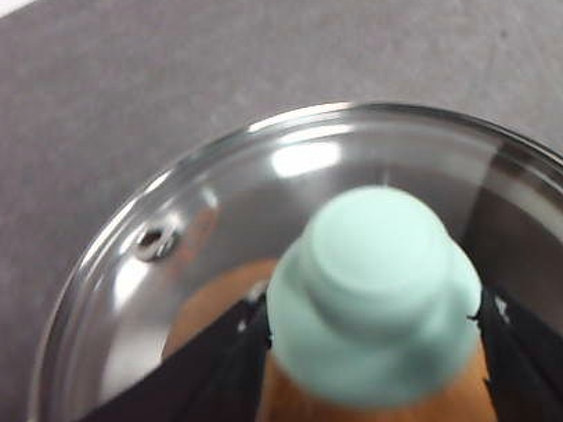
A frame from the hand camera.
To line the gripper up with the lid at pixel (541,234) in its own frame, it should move 5.2 centimetres to the right and 2.0 centimetres down.
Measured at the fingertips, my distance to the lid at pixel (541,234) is 8.4 centimetres.
